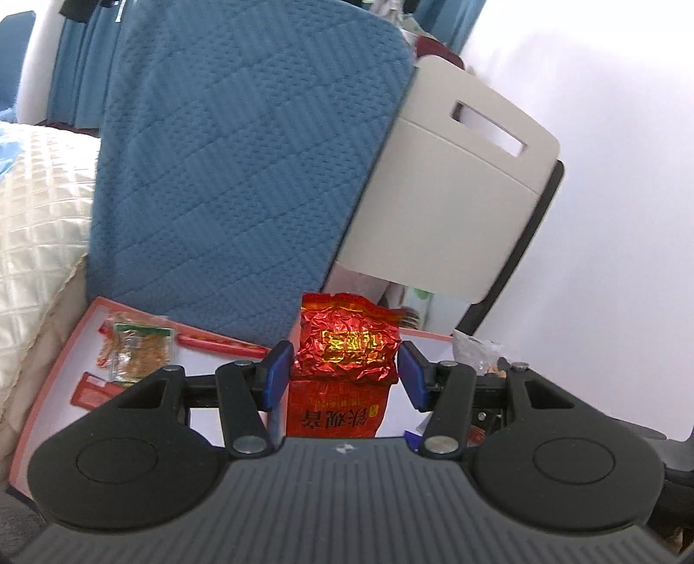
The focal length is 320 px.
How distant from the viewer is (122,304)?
407mm

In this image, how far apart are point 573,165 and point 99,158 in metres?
0.875

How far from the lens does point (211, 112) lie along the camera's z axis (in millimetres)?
297

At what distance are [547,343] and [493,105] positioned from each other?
1.591 feet

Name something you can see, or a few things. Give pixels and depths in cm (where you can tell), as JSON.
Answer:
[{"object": "green-edged snack packet", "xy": [139, 347], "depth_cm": 37.9}, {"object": "red foil tea packet", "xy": [347, 347], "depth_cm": 14.4}, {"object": "cream quilted cushion", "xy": [34, 234]}, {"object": "flat orange lid tray", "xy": [67, 403]}]

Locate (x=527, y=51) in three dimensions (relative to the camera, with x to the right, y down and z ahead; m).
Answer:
(0.565, -0.712, 0.740)

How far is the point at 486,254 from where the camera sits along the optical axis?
49.9 centimetres

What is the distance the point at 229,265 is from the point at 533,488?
41.1 cm

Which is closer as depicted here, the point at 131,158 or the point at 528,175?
the point at 131,158

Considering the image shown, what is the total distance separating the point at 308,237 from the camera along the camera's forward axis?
1.284 ft

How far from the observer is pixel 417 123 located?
376mm

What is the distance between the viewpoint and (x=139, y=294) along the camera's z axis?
40.6 centimetres

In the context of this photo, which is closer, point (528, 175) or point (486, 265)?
point (528, 175)

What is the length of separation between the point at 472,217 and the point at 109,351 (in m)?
0.570

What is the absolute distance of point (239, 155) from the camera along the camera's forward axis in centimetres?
32.9

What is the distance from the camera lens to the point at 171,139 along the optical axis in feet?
0.997

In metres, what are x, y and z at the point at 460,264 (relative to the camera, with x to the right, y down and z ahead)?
(0.175, -0.016, 0.501)

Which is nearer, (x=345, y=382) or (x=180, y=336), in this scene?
(x=345, y=382)
